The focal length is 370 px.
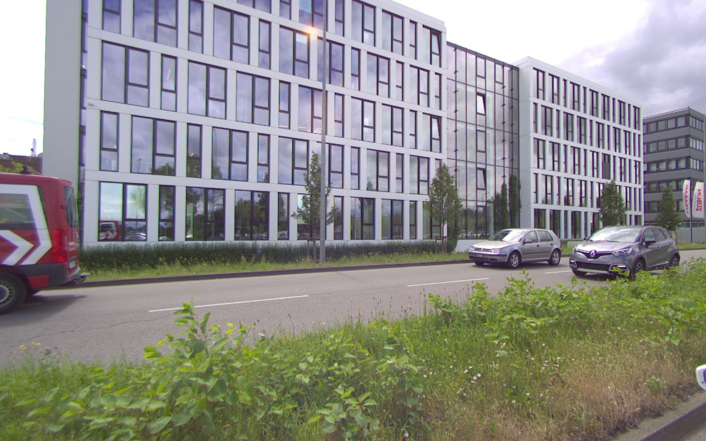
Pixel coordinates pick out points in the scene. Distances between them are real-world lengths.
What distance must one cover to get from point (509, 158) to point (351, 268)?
33064 millimetres

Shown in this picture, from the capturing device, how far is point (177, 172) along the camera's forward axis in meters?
20.8

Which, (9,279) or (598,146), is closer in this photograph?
(9,279)

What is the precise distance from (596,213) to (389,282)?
3515 centimetres

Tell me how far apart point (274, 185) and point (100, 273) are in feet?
56.1

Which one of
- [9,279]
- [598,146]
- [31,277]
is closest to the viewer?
[9,279]

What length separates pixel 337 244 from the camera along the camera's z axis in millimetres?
24772

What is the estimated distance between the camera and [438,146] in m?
31.3

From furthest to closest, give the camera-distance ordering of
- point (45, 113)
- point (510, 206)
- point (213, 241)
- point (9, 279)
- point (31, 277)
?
point (510, 206), point (45, 113), point (213, 241), point (31, 277), point (9, 279)

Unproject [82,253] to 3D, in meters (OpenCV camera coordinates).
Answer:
(-4.92, 0.57, 6.76)

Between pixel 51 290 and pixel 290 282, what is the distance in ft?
15.2

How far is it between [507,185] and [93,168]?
34.8 metres

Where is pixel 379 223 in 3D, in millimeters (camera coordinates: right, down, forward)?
(1956, 197, 27759)

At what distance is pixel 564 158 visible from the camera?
40.9 metres

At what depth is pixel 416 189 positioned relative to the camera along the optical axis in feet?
98.6

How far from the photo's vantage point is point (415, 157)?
30.3 m

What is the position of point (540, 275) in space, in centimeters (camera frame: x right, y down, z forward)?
(547, 154, 1069)

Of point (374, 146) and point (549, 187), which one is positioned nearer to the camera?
point (374, 146)

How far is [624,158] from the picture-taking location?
4797 centimetres

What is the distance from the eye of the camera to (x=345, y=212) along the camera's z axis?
2631 cm

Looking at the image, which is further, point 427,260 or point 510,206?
point 510,206

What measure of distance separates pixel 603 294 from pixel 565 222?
133 feet

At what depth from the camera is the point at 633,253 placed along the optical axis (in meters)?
10.4
